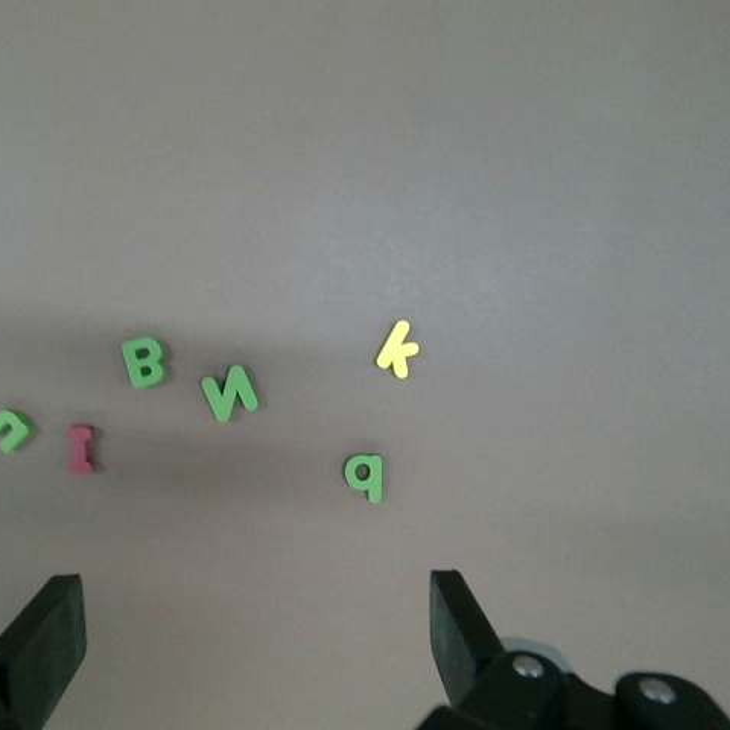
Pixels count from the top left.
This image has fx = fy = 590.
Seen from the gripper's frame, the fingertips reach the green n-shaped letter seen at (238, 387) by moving 2.5 cm left, 2.1 cm up and 22.7 cm forward.
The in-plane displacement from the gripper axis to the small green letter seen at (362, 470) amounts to 5.8 cm right and 3.7 cm down.
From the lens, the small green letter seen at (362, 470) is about 39.7 cm away.
